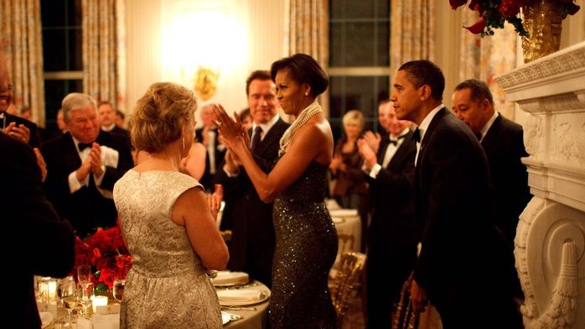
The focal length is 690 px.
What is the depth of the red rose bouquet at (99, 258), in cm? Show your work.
Opposite edges: (102, 228), (102, 292)
Physical size ≈ 24.9 cm
Size in the image = 292 - 228 = 64 px
Distance = focal length * physical size / size in the image = 690 * 24.9 / 64 = 268.5 cm
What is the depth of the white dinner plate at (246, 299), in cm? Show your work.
Opposite edges: (218, 298), (269, 296)
Physical size ≈ 21.7 cm
Size in the image = sqrt((269 - 218)^2 + (298 - 296)^2) = 51 px
Distance = focal length * physical size / size in the image = 690 * 21.7 / 51 = 293.6 cm
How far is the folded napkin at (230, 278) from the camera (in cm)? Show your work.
Opposite edges: (211, 280), (249, 276)
Physical size ≈ 18.2 cm
Size in the image = sqrt((249 - 211)^2 + (280 - 276)^2) = 38 px
Distance = focal length * physical size / size in the image = 690 * 18.2 / 38 = 330.5 cm
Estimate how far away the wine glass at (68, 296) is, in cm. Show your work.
Opposite edges: (67, 276), (67, 322)
Physical size ≈ 17.4 cm
Size in the image = 322 - 276 = 46 px
Distance = focal length * physical size / size in the image = 690 * 17.4 / 46 = 261.0 cm
